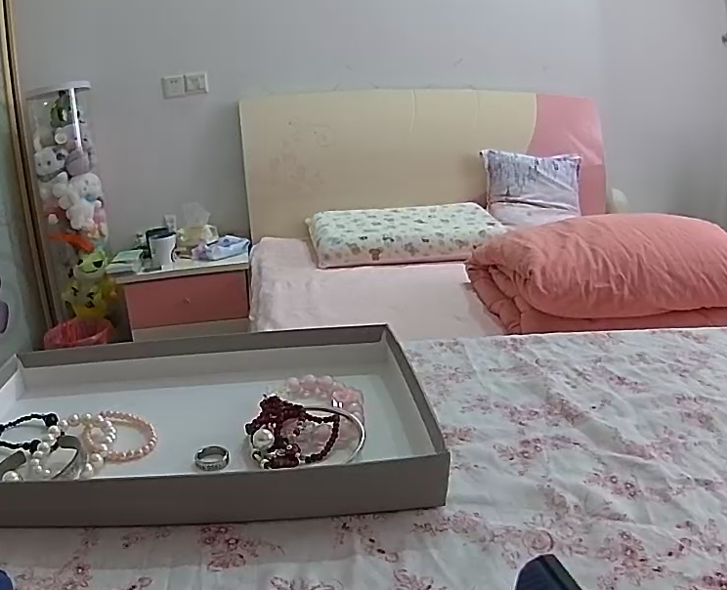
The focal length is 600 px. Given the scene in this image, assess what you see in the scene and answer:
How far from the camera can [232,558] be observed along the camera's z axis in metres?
0.28

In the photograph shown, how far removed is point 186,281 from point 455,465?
1.80 meters

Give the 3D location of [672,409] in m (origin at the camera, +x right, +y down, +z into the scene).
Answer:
(0.240, 0.077, 0.413)

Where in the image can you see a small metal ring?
[212, 454]

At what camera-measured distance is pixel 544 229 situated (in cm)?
146.5

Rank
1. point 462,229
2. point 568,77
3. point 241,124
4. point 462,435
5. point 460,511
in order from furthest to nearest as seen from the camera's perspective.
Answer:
point 568,77 → point 241,124 → point 462,229 → point 462,435 → point 460,511

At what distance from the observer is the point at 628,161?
2.56 metres

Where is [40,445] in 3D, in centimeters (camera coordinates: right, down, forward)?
(-21.7, 9.8, 35.5)

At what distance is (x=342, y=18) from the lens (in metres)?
2.22

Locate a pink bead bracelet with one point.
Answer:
(132, 435)

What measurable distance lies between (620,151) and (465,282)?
1.34 m

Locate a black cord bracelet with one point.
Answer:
(21,430)

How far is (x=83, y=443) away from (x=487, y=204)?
6.948 feet

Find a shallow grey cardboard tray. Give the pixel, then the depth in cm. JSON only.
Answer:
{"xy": [171, 506], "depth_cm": 29.2}

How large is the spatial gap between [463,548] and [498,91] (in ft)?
7.70

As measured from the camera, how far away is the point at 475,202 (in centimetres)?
239.7

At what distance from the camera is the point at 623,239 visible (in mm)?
1318

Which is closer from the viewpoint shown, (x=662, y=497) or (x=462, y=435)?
(x=662, y=497)

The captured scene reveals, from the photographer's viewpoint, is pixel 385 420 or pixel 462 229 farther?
pixel 462 229

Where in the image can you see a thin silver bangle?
(347,442)

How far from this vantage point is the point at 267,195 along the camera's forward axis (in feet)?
7.45

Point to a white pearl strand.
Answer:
(64, 454)

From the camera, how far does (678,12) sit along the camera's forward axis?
7.868 ft
